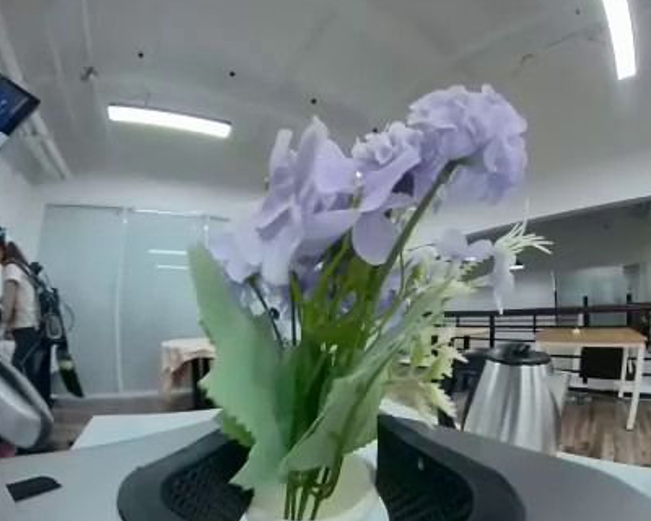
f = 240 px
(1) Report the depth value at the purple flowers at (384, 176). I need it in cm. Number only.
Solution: 8.6
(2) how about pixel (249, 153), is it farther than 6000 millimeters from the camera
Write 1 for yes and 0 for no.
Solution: 0
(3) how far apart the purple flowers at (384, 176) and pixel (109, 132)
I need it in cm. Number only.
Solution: 391.5
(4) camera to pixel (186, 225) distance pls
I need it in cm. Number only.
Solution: 302.2
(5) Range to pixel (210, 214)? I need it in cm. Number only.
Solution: 322.4
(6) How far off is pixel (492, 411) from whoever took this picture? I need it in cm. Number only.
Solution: 25.2
